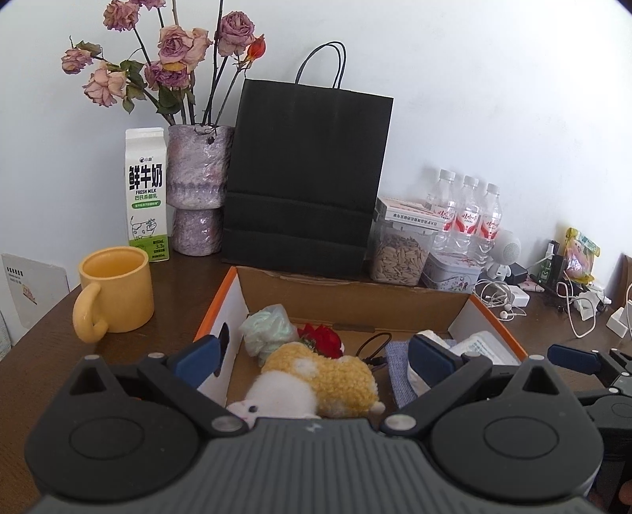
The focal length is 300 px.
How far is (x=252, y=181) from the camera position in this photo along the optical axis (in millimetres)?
476

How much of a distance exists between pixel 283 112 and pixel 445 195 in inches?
14.25

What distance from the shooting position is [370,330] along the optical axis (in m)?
0.380

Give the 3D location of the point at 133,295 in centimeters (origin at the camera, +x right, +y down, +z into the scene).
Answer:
(-20.9, 4.3, 29.2)

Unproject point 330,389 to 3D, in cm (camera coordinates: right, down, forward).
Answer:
(1.2, 10.5, 21.9)

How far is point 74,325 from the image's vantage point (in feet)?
0.734

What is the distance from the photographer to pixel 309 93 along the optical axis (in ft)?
1.420

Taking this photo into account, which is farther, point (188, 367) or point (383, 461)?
point (188, 367)

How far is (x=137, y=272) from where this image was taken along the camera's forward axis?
0.290 meters

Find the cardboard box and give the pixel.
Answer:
[356,301]

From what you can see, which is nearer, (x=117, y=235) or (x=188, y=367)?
(x=188, y=367)

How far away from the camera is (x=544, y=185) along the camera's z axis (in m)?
0.580

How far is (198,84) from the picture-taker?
484mm

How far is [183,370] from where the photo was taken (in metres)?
0.096

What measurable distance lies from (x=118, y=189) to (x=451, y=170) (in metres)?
0.750

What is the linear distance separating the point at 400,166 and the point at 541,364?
557 millimetres

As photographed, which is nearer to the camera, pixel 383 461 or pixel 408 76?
pixel 383 461

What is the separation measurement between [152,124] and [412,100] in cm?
54.4
